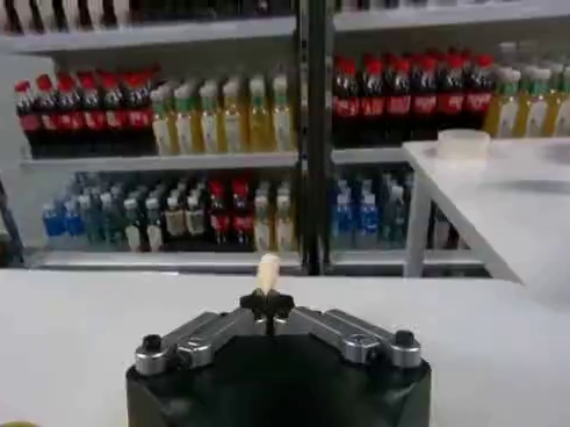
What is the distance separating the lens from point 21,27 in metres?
1.06

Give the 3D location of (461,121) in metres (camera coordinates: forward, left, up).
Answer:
(1.120, -0.493, 0.259)

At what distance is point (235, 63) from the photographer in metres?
1.35

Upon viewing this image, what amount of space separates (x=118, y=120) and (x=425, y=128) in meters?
0.90

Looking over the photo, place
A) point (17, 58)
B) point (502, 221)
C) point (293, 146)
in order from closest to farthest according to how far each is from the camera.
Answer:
point (502, 221) < point (293, 146) < point (17, 58)

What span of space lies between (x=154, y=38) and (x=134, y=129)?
0.27 metres

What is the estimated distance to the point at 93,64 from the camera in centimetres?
134.2

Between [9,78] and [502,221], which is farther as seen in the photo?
[9,78]

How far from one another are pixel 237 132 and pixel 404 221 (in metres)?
0.57

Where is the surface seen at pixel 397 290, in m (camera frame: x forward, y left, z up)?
(0.407, -0.116, -0.080)

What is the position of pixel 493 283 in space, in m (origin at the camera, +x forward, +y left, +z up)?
(0.419, -0.219, -0.074)

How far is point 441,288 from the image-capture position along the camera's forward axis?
0.41 meters

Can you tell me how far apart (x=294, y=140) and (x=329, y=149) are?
0.464 ft

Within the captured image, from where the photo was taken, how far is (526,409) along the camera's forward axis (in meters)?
0.28

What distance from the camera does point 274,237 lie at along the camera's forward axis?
1247 millimetres

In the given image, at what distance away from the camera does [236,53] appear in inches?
52.54

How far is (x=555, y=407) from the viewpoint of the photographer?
0.28 m

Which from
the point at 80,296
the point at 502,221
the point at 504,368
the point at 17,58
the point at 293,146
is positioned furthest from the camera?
the point at 17,58

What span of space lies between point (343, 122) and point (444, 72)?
0.30 meters

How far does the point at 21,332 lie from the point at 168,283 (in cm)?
14.9

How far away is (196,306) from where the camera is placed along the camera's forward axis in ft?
1.26

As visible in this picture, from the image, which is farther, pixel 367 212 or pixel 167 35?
pixel 367 212
